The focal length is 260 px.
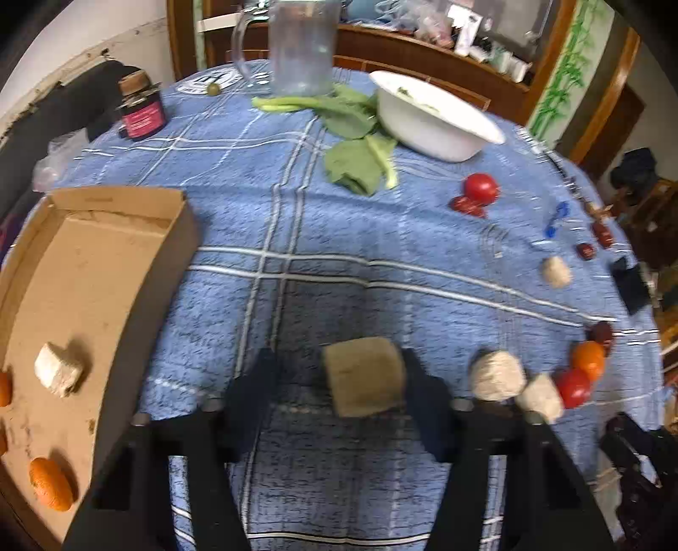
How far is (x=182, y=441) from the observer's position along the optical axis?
5.6 centimetres

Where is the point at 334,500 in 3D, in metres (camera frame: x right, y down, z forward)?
(-0.002, 0.099, 0.090)

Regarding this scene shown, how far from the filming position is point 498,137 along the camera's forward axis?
196 millimetres

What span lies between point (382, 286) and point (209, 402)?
4.25 inches

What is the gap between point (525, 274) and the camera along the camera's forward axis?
172 millimetres

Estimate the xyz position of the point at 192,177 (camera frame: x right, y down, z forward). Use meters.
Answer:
(-0.121, -0.089, 0.179)

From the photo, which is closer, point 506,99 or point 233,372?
point 233,372

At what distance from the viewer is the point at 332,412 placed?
4.40 inches

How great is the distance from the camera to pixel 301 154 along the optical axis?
0.654 feet

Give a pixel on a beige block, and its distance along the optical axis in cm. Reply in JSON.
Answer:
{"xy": [364, 377], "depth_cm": 10.6}

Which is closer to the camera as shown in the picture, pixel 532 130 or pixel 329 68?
pixel 329 68

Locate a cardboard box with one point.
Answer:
[106,271]

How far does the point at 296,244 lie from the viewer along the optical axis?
0.514ft

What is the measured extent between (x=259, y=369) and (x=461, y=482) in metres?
0.082

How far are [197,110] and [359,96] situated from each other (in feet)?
0.684

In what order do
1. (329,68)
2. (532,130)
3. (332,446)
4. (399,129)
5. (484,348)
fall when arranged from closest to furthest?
(332,446), (484,348), (399,129), (329,68), (532,130)

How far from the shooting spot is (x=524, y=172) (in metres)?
0.261

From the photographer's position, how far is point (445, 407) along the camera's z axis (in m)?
0.073

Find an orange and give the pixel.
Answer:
(51, 487)

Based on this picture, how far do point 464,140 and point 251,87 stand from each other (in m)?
0.306
